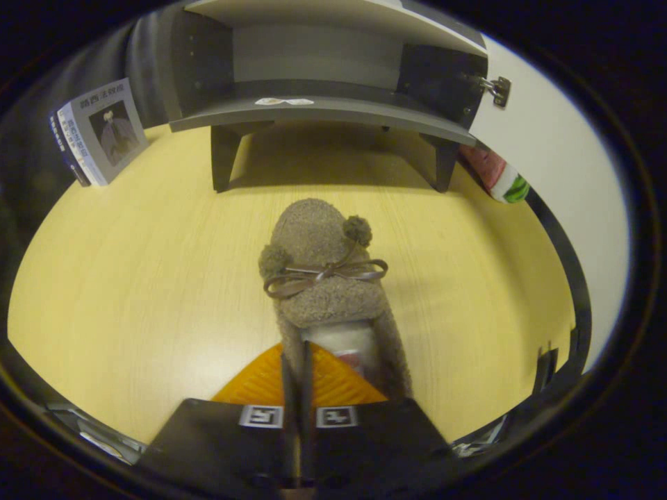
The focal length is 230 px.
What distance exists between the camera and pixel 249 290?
197 mm

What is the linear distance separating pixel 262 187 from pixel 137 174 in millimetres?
272

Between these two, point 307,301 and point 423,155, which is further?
point 423,155

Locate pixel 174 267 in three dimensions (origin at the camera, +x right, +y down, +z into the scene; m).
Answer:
(-0.166, 0.019, 0.198)

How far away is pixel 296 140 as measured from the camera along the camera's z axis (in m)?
0.363

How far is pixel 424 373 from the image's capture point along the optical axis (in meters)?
0.175

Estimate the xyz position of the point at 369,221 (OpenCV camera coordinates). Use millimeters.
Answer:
(43, -38, 260)

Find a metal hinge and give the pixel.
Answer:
(497, 89)

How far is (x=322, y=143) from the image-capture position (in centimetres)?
36.3

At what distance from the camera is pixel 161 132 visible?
392mm

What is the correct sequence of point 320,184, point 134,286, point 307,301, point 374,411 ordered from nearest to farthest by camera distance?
point 374,411 → point 307,301 → point 134,286 → point 320,184

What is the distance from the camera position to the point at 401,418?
0.191ft

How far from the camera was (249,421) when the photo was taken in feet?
0.178

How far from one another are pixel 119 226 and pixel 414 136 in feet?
1.973

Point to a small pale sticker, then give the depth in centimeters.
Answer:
[276,101], 19.9 centimeters

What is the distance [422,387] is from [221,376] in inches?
7.28

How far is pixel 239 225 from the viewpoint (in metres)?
0.240

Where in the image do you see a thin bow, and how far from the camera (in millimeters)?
(324,271), 138 millimeters

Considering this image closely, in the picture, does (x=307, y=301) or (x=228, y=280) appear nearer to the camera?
(x=307, y=301)

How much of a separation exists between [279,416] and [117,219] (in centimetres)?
36.3
